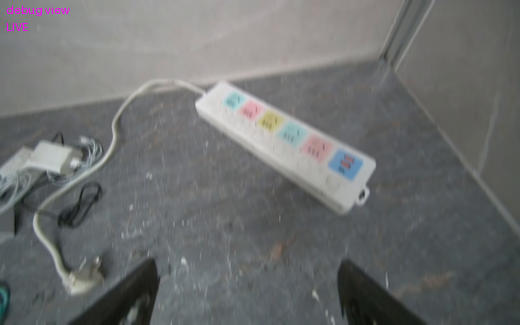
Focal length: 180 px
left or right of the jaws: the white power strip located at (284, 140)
right

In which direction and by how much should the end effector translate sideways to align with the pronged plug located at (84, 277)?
left by 0.206 m

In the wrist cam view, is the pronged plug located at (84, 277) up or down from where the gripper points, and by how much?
down by 0.131 m

